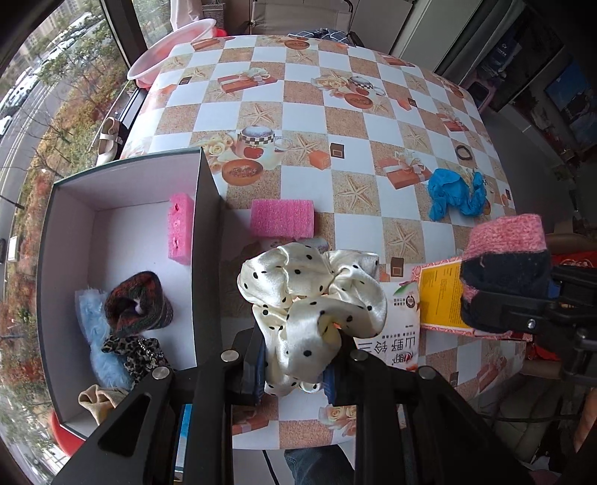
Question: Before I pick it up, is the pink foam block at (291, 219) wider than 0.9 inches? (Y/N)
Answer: Y

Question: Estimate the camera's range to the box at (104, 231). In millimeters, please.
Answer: About 235 millimeters from the camera.

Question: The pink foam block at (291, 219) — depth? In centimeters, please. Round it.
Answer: 25 centimeters from the camera.

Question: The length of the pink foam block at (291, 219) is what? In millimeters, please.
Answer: I'd put the pink foam block at (291, 219) at 68 millimeters.

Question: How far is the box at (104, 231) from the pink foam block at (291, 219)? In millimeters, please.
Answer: Looks like 256 millimeters.

